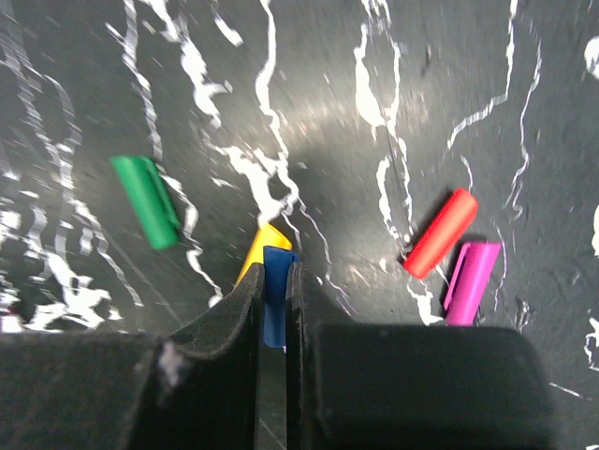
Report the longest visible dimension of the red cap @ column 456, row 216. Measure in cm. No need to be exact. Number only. 4
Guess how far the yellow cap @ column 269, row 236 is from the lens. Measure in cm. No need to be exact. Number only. 16
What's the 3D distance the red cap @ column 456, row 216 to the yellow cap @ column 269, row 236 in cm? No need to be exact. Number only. 8
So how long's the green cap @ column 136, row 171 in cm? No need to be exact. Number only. 4
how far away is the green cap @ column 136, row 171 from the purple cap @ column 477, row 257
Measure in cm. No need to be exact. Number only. 15
